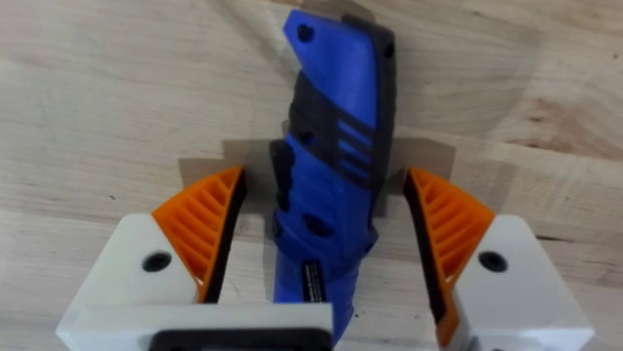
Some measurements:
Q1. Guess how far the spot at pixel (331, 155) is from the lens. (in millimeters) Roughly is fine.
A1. approximately 157 millimetres

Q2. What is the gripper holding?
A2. It isn't holding anything; a tool lies between its open fingers.

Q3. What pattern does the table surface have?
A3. Pale wood grain

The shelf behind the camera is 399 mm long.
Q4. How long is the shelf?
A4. The shelf is 399 mm long.

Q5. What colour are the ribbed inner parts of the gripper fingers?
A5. They are orange.

